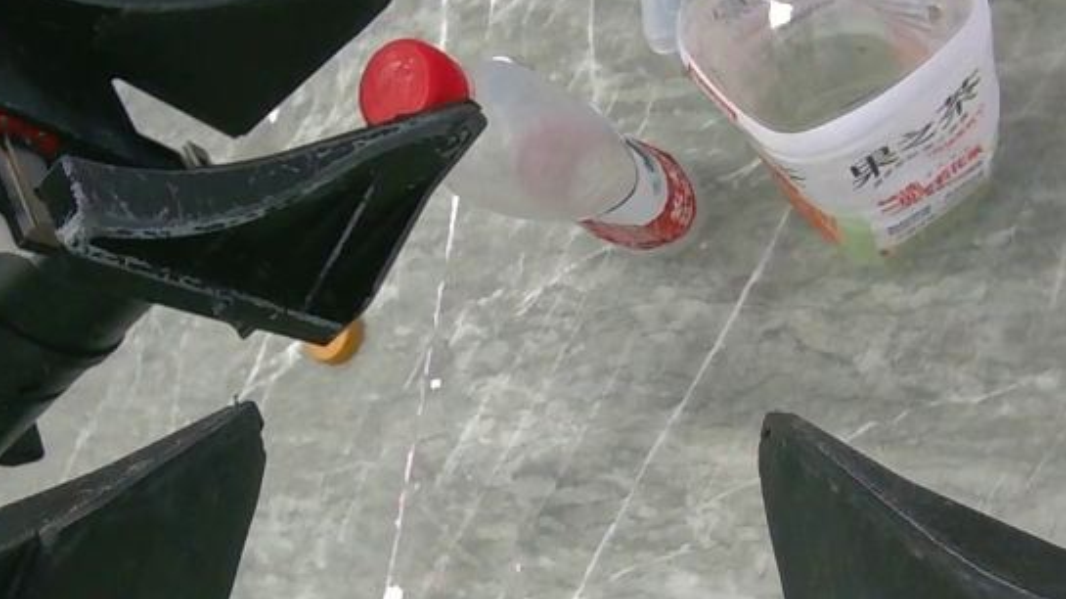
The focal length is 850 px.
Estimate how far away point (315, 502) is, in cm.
53.8
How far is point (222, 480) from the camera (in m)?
0.130
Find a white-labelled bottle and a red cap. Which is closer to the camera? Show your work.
White-labelled bottle: at (550, 165), depth ~ 32.5 cm
Red cap: at (411, 75), depth ~ 25.9 cm
Compare the depths: 25.9 < 32.5
Answer: red cap
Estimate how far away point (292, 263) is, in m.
0.244
